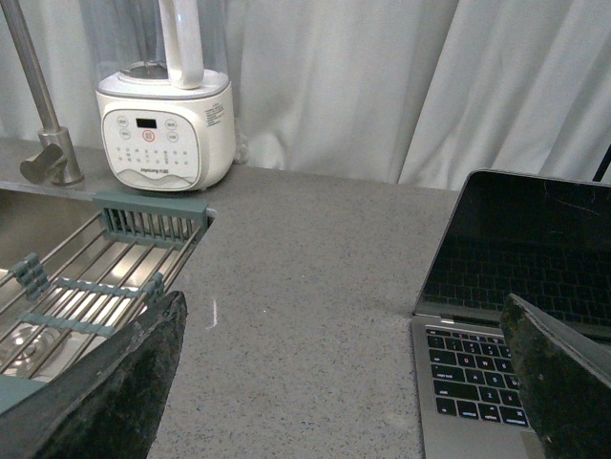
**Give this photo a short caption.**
Kitchen counter beside a sink

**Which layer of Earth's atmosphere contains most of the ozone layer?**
The stratosphere

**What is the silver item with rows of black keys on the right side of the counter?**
It is an open laptop.

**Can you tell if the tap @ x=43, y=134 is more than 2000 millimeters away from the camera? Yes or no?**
No.

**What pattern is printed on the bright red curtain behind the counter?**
The curtain is plain white, not red.

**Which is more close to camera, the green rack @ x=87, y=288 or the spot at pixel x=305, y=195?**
The green rack @ x=87, y=288.

